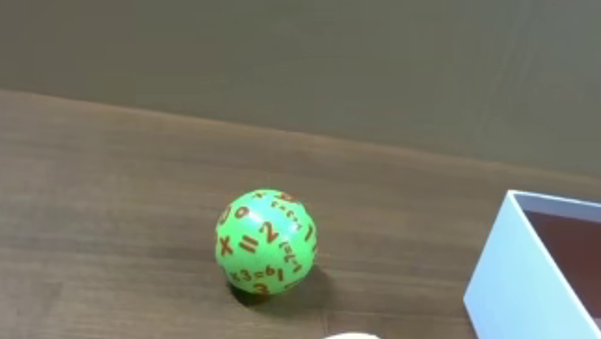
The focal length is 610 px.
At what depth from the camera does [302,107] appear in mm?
611

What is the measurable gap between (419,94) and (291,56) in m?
0.136

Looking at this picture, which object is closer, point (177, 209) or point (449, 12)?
point (177, 209)

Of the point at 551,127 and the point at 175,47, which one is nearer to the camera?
the point at 175,47

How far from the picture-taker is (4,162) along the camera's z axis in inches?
18.30

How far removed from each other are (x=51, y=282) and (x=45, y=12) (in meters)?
0.293

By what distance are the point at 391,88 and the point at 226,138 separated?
0.173 meters

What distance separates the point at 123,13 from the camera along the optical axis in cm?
55.6

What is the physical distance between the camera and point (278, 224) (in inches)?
13.96

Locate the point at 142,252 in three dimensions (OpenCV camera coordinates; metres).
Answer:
(-0.104, 0.055, 0.400)

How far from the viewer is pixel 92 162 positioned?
19.30 inches

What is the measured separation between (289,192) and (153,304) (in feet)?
0.592

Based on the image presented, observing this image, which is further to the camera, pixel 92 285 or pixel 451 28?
pixel 451 28

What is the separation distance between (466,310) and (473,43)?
290 millimetres

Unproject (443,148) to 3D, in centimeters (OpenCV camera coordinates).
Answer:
(15.4, -2.2, 64.5)

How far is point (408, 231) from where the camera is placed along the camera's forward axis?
48.8 centimetres

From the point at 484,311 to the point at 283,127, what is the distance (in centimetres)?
30.9

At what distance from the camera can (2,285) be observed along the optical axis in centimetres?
34.8

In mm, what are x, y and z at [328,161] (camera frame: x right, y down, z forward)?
(27, -7, 578)

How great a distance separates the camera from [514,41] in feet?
1.944

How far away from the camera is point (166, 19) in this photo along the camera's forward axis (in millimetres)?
560

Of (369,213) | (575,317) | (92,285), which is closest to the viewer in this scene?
(575,317)

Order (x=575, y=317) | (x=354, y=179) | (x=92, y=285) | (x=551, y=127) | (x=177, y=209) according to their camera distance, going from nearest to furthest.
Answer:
(x=575, y=317) → (x=92, y=285) → (x=177, y=209) → (x=354, y=179) → (x=551, y=127)
